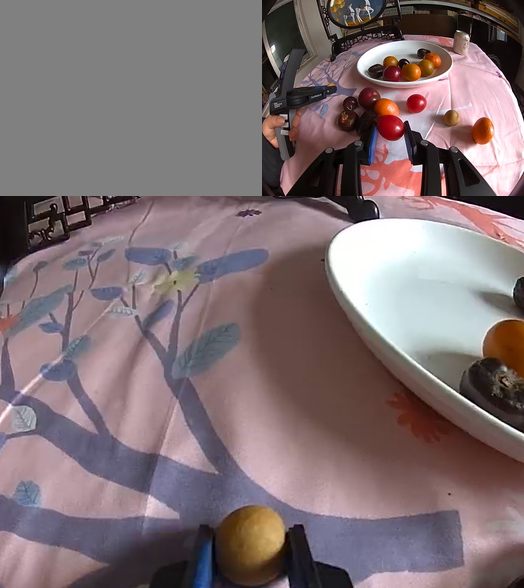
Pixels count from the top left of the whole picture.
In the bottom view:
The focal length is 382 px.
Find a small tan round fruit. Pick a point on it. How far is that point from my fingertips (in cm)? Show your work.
Where the fingertips would meet: pixel (248, 538), depth: about 13.1 cm
Small tan round fruit: pixel (251, 554), depth: about 11.1 cm
Ahead = object depth - fingertip depth = 11.1 - 13.1 = -2.0 cm
Right of the fingertips: about 0.1 cm
Down from the fingertips: about 0.0 cm
Straight-line distance = sqrt(ahead^2 + right^2 + down^2) = sqrt((-2.0)^2 + 0.1^2 + 0.0^2) = 2.0 cm
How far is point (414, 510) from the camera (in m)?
0.138
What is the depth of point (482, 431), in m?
0.130
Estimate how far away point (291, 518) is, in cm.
13.8
